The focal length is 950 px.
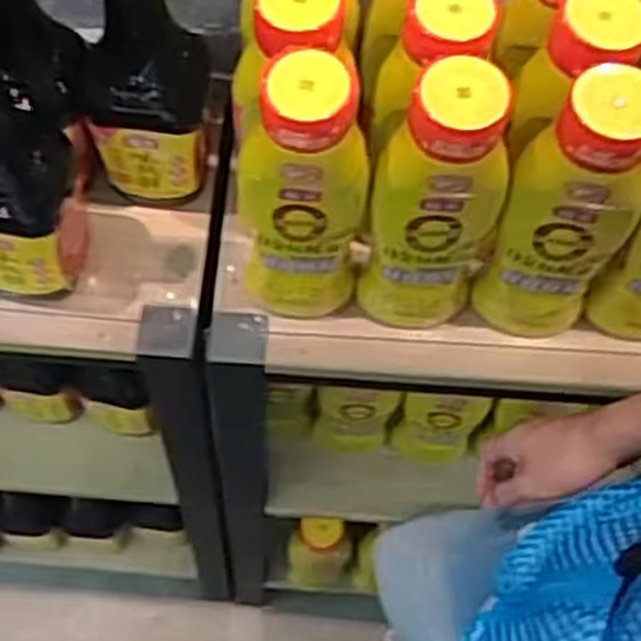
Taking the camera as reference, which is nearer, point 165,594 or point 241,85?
point 241,85

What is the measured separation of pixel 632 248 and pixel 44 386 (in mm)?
575

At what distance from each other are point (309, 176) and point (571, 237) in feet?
0.55

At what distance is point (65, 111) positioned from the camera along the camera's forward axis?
25.58 inches

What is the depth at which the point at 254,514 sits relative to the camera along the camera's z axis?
3.721 ft

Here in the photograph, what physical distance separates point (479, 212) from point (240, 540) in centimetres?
72.7

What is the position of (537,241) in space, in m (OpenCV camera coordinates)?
(0.135, -0.049, 0.609)

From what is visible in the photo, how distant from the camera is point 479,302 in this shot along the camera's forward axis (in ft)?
2.29

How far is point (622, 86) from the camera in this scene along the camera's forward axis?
53.1cm

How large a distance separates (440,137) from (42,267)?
28.9cm

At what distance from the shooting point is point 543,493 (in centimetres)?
69.3

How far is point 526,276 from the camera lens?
2.112 ft

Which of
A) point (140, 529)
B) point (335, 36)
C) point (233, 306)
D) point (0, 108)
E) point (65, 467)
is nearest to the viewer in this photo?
point (335, 36)

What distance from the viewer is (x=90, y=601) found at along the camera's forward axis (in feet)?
4.66

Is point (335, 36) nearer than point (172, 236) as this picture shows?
Yes

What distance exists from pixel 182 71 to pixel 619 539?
15.92 inches

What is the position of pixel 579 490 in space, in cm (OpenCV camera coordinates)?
(17.6, 11.6, 66.6)

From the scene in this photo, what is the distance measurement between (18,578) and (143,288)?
865mm

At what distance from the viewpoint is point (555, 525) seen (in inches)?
25.24

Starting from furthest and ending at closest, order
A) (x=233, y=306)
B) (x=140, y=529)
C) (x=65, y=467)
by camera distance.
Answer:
1. (x=140, y=529)
2. (x=65, y=467)
3. (x=233, y=306)

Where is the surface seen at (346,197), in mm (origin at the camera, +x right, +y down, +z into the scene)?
(15, -75, 580)

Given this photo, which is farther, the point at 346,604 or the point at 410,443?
the point at 346,604

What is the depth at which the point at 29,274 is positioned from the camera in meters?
0.65
